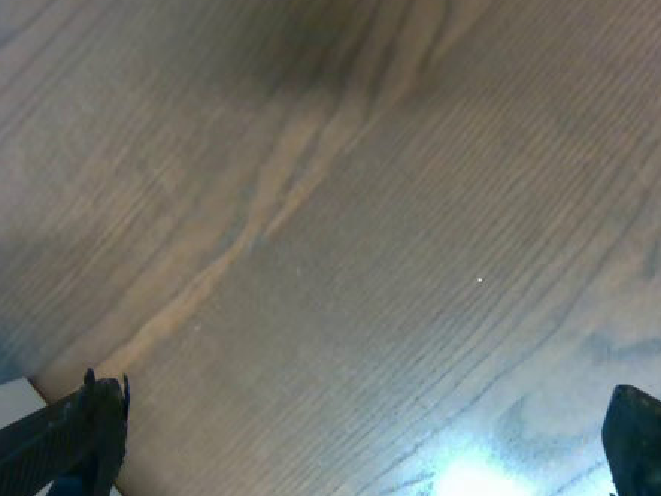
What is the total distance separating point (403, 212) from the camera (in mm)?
298

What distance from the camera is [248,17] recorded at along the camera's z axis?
1.058 ft

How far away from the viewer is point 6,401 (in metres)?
0.339

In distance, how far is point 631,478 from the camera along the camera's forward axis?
0.082m

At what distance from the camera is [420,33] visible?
0.966ft

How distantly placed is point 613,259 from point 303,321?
0.627 feet

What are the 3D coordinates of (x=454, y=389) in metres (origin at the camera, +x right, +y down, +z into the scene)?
(0.076, 0.086, 0.291)

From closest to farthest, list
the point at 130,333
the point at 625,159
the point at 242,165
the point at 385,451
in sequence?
the point at 625,159, the point at 385,451, the point at 242,165, the point at 130,333

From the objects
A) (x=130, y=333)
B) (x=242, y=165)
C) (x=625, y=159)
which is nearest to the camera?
(x=625, y=159)

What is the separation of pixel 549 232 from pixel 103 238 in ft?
0.976

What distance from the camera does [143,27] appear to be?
1.122 feet

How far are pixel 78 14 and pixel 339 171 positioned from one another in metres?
0.225

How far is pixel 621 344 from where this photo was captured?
0.268m

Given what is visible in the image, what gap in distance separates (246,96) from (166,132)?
6.2cm

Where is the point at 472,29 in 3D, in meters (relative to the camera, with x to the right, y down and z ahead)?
(0.086, -0.133, 0.287)

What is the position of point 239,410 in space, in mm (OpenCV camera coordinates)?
(-60, 107, 326)

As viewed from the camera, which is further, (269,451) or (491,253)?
(269,451)

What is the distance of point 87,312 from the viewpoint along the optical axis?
35.4cm

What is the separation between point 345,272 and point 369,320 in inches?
1.32

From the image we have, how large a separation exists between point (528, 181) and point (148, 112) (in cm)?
25.6

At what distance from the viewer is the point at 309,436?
0.314 m

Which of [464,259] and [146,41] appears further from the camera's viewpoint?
[146,41]

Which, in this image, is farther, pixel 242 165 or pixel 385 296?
pixel 242 165
